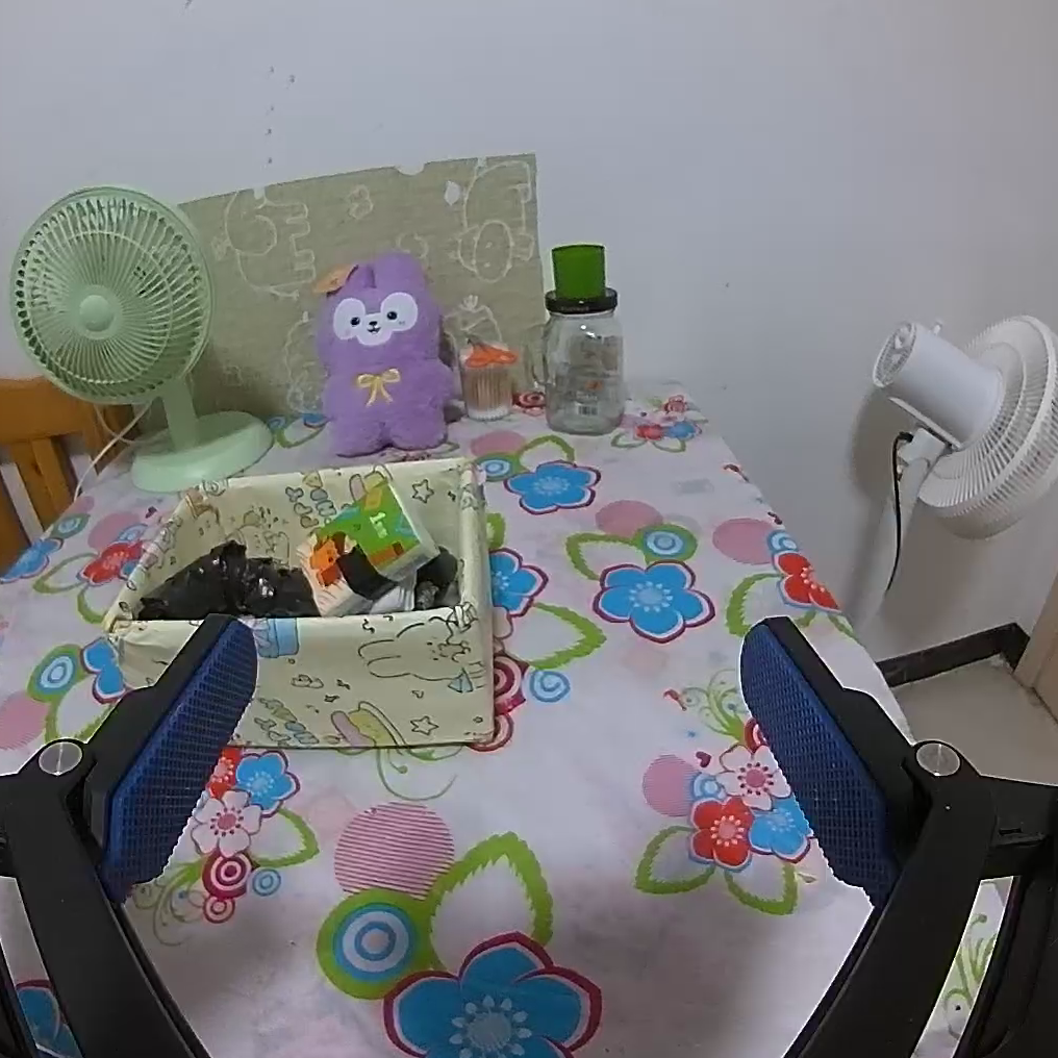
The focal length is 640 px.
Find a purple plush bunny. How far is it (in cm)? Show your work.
Pixel: (388, 387)
Opposite edges: (322, 360), (438, 347)
Apparent size = √((438 − 322)² + (360 − 347)²) = 117 px
Real size ≈ 12.4 cm
Depth = focal length × real size / apparent size = 640 × 12.4 / 117 = 67.8 cm
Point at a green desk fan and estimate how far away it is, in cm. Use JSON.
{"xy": [111, 288], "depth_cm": 48.8}
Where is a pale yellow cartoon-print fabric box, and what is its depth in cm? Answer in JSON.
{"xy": [406, 679], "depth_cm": 29.0}
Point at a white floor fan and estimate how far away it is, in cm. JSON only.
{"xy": [997, 406], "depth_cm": 58.4}
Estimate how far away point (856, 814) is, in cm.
6.6
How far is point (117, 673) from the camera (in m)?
0.37
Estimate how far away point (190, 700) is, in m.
0.09
